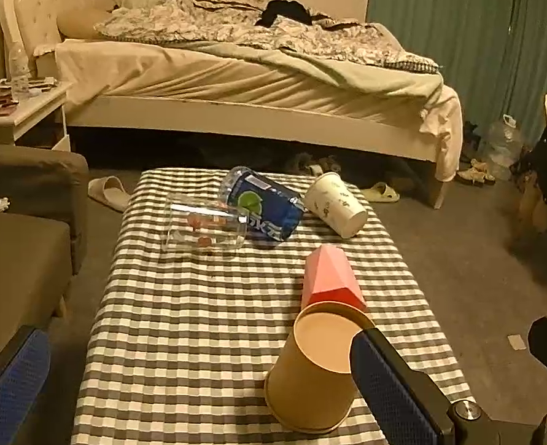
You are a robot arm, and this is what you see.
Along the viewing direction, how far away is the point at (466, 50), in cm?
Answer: 293.2 centimetres
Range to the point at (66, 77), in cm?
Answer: 130.7 centimetres
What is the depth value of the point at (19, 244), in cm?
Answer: 68.8 centimetres
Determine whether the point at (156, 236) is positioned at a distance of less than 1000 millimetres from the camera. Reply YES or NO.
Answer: YES
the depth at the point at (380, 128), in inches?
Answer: 63.1 inches
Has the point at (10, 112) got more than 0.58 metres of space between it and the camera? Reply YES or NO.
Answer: YES
